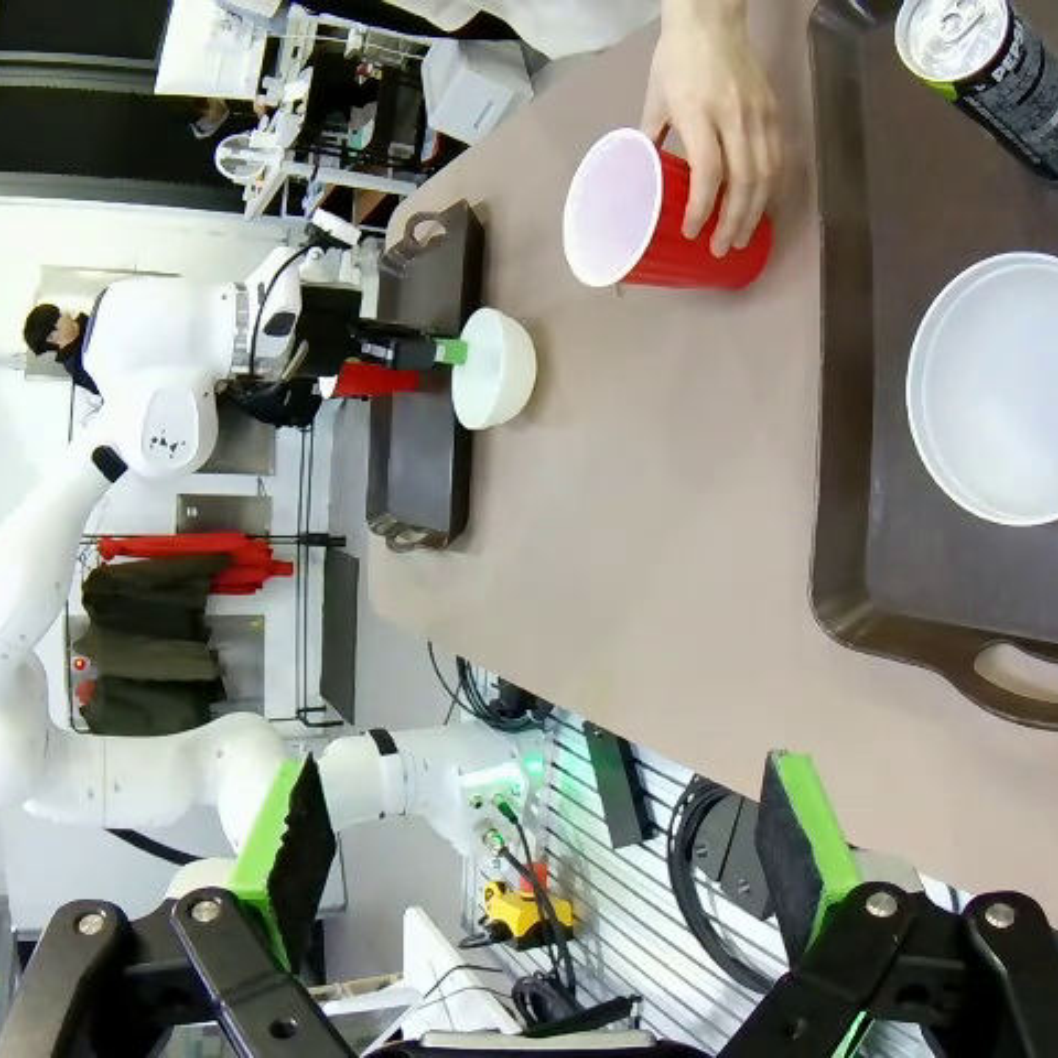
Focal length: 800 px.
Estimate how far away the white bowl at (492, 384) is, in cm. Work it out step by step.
True size: about 10.3 cm
Edge pixels: (494, 311), (494, 424)
Size in pixels = 424 - 311 = 113 px
Distance from the camera = focal length * true size / size in pixels = 800 * 10.3 / 113 = 72.9 cm
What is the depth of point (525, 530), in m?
0.745
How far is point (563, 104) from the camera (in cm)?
68.6
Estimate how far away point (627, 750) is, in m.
0.845
